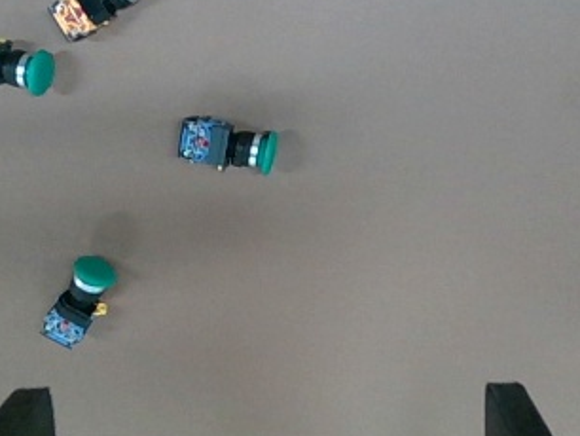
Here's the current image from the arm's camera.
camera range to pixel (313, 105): 61.7 centimetres
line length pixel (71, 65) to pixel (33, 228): 15.2 centimetres
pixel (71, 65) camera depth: 61.7 centimetres
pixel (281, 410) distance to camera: 71.1 centimetres
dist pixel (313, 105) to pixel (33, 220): 27.0 centimetres
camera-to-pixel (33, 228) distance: 66.6 centimetres
